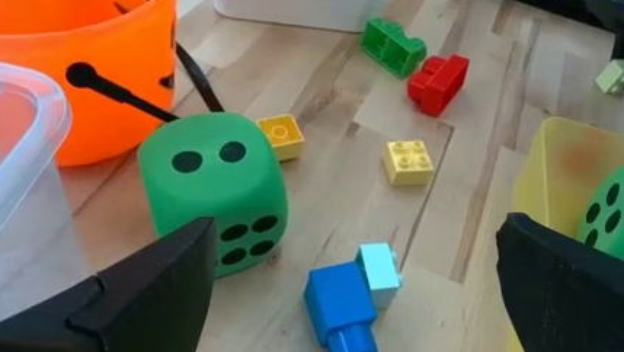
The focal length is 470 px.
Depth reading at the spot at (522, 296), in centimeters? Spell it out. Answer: Nine centimetres.
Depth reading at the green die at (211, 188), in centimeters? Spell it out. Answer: Twenty-seven centimetres.
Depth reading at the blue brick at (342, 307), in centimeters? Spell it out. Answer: Twenty-eight centimetres.
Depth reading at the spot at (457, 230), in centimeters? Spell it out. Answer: Thirty-seven centimetres.
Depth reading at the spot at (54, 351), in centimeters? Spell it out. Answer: Five centimetres.
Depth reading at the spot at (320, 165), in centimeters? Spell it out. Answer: Thirty-nine centimetres.
